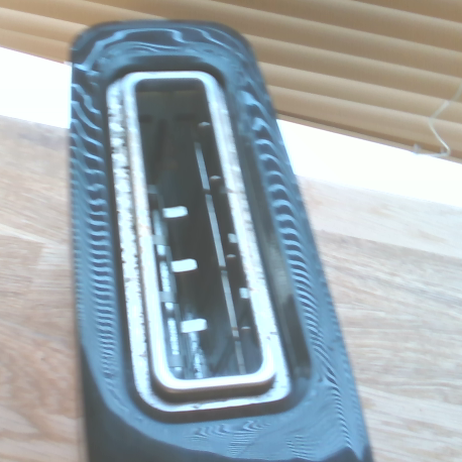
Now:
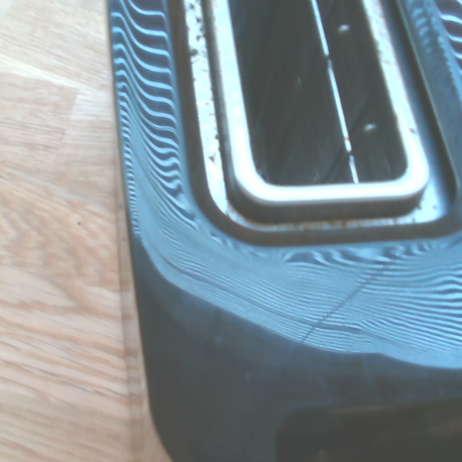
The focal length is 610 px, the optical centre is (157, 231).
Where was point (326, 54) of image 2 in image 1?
[222, 266]
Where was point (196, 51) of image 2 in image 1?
[130, 281]
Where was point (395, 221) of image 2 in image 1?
[258, 398]
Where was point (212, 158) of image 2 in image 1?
[141, 355]
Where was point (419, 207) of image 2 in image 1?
[272, 387]
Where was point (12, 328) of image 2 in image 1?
out of view
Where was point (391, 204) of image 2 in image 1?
[254, 387]
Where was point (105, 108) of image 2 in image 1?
[65, 260]
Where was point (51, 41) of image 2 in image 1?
[21, 204]
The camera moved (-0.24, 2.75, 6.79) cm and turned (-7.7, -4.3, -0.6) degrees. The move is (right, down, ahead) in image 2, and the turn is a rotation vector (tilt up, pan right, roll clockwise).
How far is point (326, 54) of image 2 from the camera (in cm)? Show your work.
In image 1: (222, 266)
Lens distortion: small
Without the rotation = (222, 266) rotated by (7.7, 4.3, 0.6) degrees = (269, 185)
Shift in y = 185 - 54 = 131 px
Pixels from centre = 185 - 231 = -46 px
Depth = (focal length * move down - pixels from centre * move ahead) / shift = (610 * 2.75 - (-46) * 6.79) / 131 = (1677.5 - (-312.34)) / 131 = 1989.84 / 131 = 15.2 cm
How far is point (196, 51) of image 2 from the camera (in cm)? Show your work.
In image 1: (130, 281)
Lens distortion: small
Without the rotation = (130, 281) rotated by (7.7, 4.3, 0.6) degrees = (176, 199)
Shift in y = 199 - 51 = 148 px
Pixels from centre = 199 - 231 = -32 px
Depth = (focal length * move down - pixels from centre * move ahead) / shift = (610 * 2.75 - (-32) * 6.79) / 148 = (1677.5 - (-217.28)) / 148 = 1894.78 / 148 = 12.8 cm
